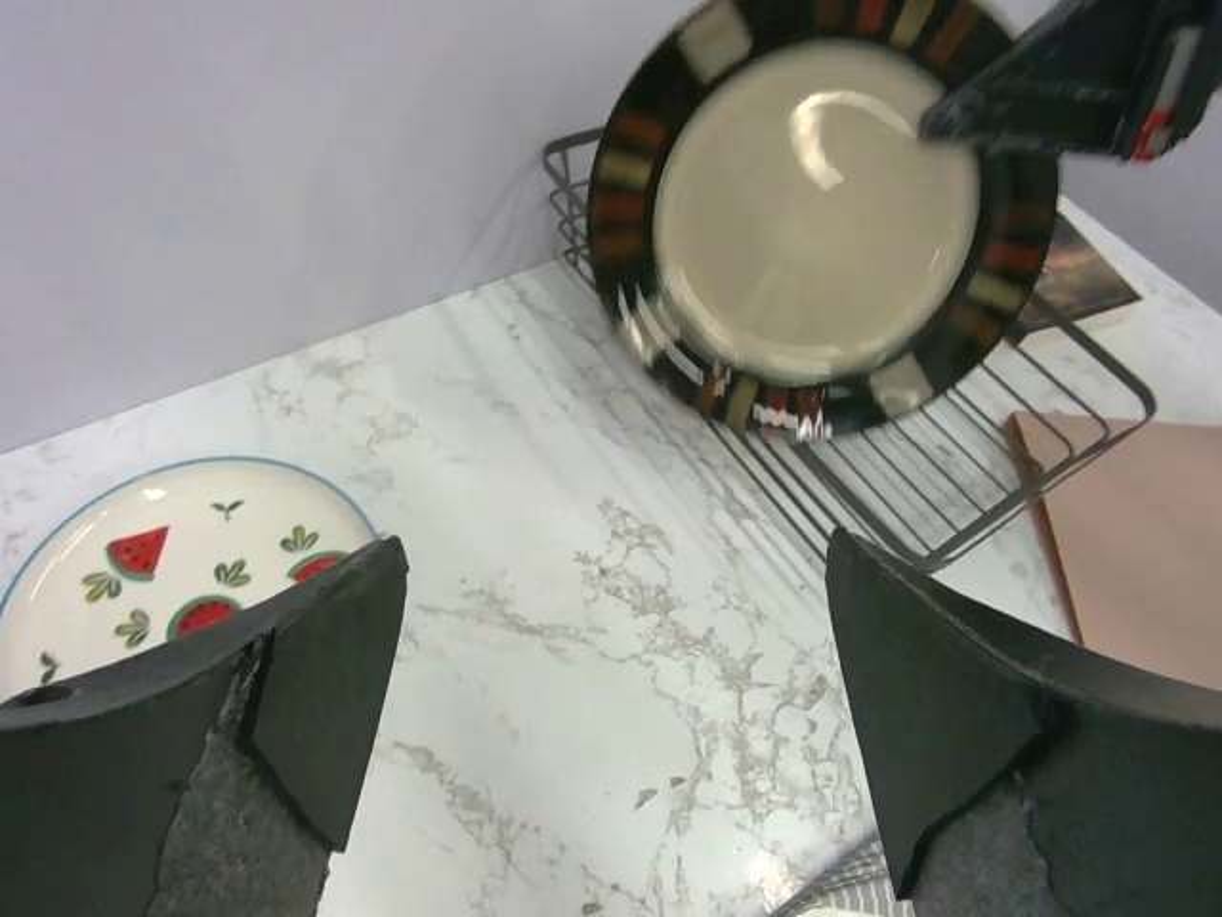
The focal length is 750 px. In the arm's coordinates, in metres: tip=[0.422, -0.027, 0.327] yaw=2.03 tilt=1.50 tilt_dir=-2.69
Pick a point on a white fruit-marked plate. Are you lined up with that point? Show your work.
White fruit-marked plate: at (197, 539)
Going straight down, the gripper lands at: (560, 831)
Gap right in the picture ≈ -0.231 m
Gap up in the picture ≈ 0.154 m
Picture right, in the arm's axes = (cos(yaw), sin(yaw)) = (cos(2.03), sin(2.03)) = (-0.443, 0.896)
Picture up, in the arm's axes = (-sin(yaw), cos(yaw)) = (-0.896, -0.443)
Move = gap right × picture right + gap up × picture up = -0.231 × (-0.443, 0.896) + 0.154 × (-0.896, -0.443) = (-0.036, -0.275) m
New position = tip + move = (0.422, -0.027) + (-0.036, -0.275) = (0.386, -0.302) m
Distance to move = √((-0.036)² + (-0.275)²) = 0.277 m
Lined up (within 0.02 m)? 0.277 ≥ 0.02, so no
